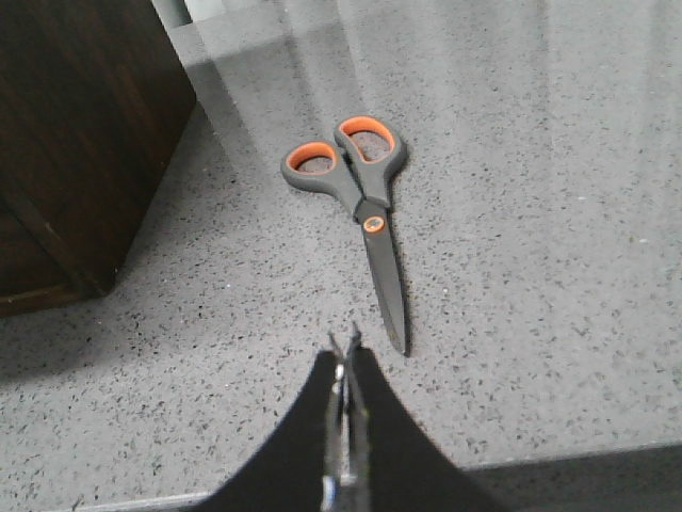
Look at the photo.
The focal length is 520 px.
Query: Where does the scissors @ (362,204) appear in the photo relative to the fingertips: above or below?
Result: above
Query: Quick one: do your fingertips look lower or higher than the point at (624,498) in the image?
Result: higher
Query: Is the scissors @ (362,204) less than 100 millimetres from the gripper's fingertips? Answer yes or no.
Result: no
